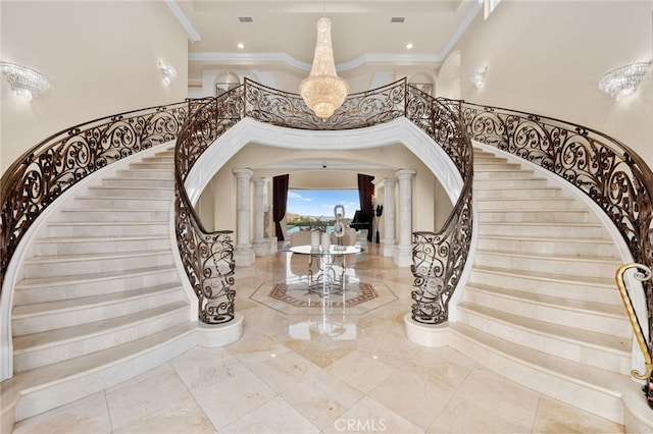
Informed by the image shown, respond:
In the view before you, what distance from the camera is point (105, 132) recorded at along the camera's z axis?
4.30 m

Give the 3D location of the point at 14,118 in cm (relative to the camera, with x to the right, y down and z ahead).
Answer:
(-389, -123, 324)

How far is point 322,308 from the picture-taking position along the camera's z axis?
3.75 m

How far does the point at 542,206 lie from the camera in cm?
355

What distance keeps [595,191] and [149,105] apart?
7679mm

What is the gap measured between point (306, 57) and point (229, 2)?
264 cm

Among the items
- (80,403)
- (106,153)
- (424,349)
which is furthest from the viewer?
(106,153)

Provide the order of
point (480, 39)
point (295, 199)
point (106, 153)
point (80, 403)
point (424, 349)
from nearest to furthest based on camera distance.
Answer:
point (80, 403), point (424, 349), point (106, 153), point (480, 39), point (295, 199)

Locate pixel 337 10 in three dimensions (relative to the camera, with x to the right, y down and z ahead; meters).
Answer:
(0.27, -5.13, 6.46)

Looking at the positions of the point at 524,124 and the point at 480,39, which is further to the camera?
the point at 480,39

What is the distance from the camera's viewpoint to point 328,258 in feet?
16.7

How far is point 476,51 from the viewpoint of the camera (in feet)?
20.8

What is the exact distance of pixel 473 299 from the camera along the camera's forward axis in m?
2.75

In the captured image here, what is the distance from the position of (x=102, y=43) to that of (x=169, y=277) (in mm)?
4622

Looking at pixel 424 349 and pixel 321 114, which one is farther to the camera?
pixel 321 114

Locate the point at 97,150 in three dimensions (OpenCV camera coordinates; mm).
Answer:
(-3621, -1057, 4113)

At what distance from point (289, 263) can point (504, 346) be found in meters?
5.67

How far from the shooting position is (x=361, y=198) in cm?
1340

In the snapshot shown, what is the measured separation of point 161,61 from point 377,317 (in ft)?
23.0

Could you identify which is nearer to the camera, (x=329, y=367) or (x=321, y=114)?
(x=329, y=367)

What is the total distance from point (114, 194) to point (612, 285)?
19.1 ft

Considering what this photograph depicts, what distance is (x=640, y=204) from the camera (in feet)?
6.27

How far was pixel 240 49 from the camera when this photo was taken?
7.89 meters
